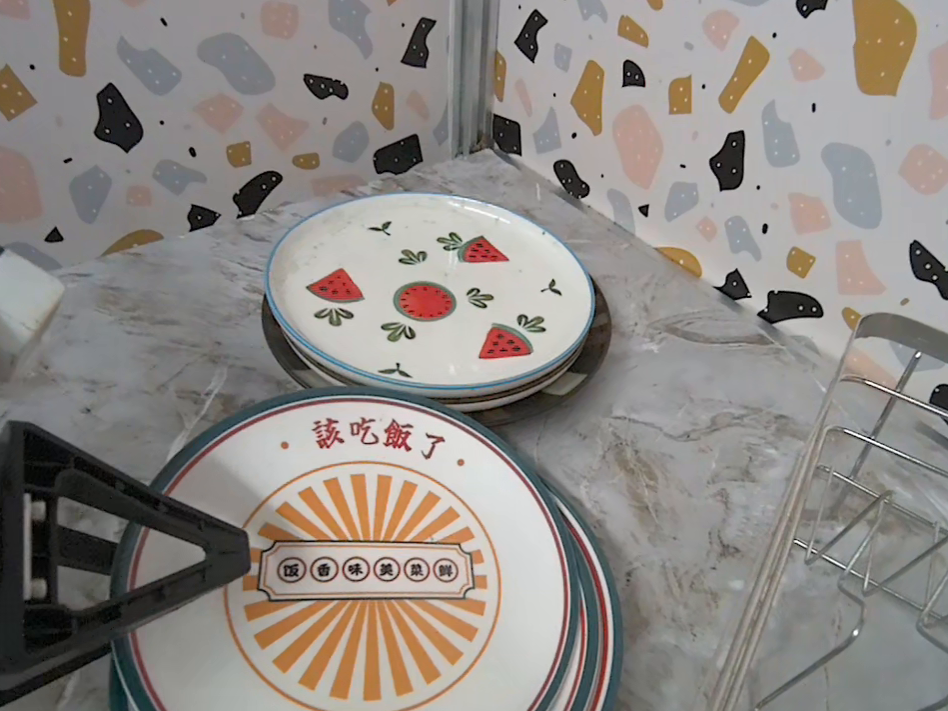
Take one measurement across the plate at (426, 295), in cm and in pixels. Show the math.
Actual span: about 20.4 cm
Edges: (267, 267), (592, 321)
Span in pixels = sqrt((592 - 267)^2 + (321 - 267)^2) = 329 px
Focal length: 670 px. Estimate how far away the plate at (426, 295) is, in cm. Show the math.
Distance = focal length * actual span / span in pixels = 670 * 20.4 / 329 = 41.5 cm
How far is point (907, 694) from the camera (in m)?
0.325
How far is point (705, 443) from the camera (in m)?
0.425
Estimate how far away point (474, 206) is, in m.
0.500
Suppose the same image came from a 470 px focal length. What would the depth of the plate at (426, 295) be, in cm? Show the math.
Distance = focal length * actual span / span in pixels = 470 * 20.4 / 329 = 29.1 cm
